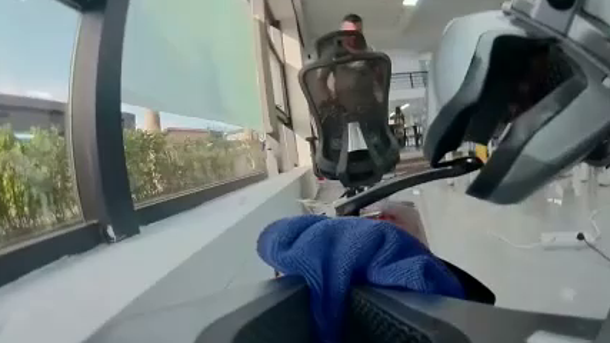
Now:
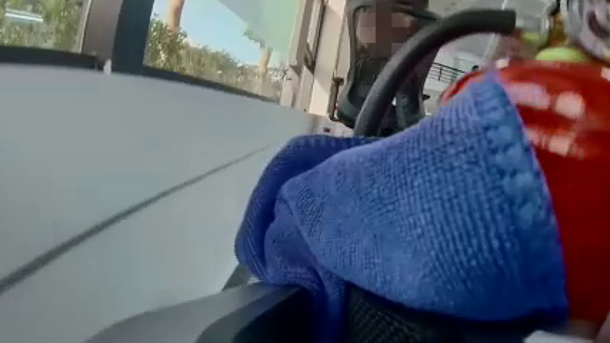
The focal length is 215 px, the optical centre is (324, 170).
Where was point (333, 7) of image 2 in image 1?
[291, 63]
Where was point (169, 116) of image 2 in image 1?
[169, 293]
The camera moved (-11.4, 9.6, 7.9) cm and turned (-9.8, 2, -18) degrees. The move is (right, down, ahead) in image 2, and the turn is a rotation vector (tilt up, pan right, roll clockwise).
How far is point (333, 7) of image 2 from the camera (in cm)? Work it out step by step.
Same point in image 1: (291, 63)
Lens distortion: too large to triangulate
Depth by eye ~ 249.6 cm
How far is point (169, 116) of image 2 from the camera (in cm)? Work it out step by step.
Same point in image 1: (169, 293)
Lens distortion: too large to triangulate
Depth by eye ~ 15.5 cm
